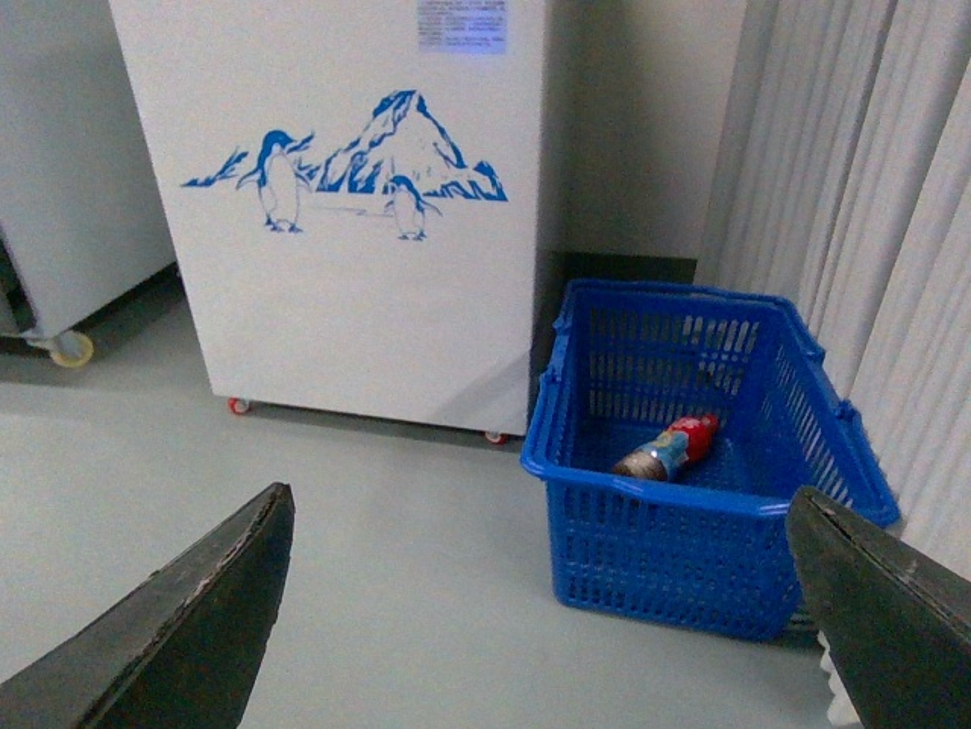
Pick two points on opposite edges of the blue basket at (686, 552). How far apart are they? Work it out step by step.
Actual size ~ 32.3 cm
Edge pixels: (530, 427), (891, 491)
Size in the image = sqrt((891 - 530)**2 + (491 - 427)**2) = 367 px
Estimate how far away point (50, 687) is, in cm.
6.0
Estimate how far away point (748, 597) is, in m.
0.621
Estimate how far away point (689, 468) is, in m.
0.891
